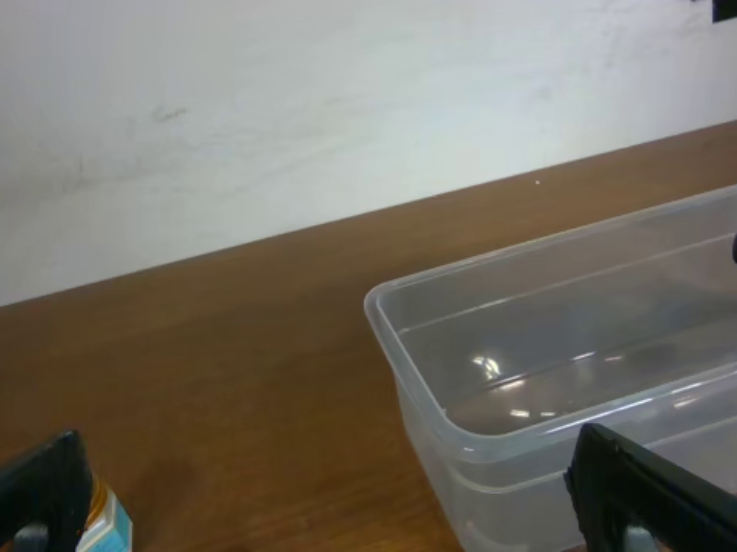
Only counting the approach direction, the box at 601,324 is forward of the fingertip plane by 9in.
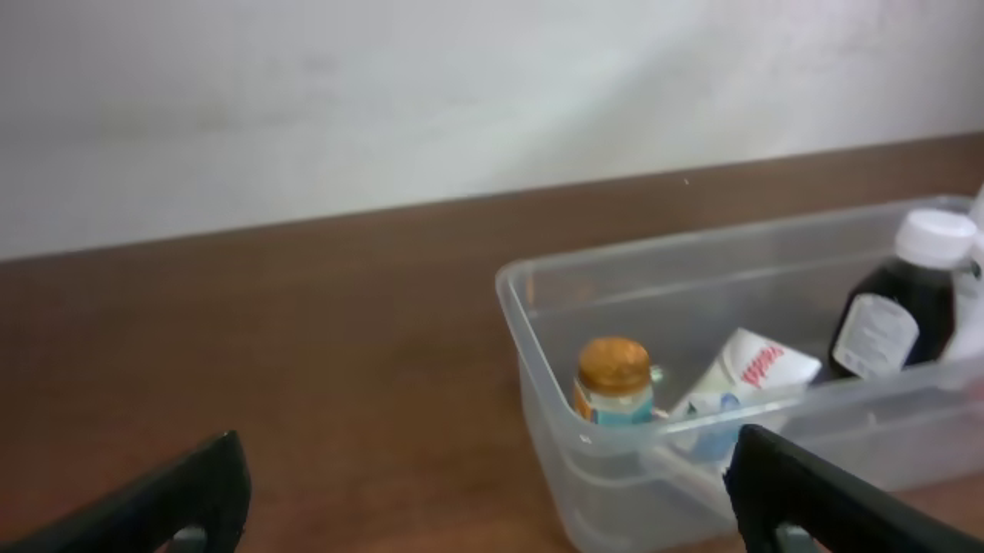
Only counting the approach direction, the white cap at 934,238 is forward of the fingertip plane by 7in.
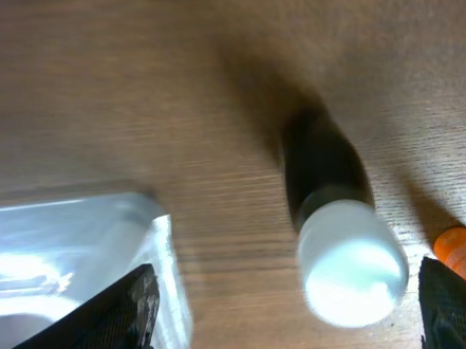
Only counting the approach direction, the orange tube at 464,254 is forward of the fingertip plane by 3in.
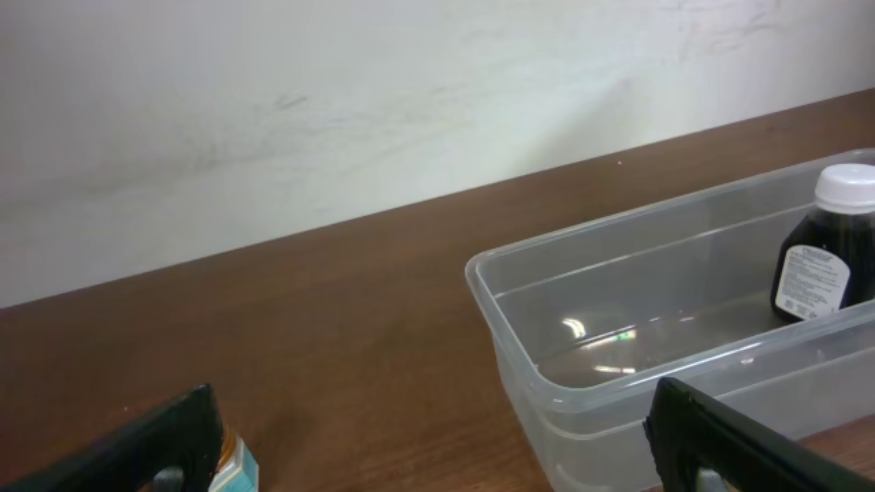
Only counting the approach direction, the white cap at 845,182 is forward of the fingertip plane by 7in.
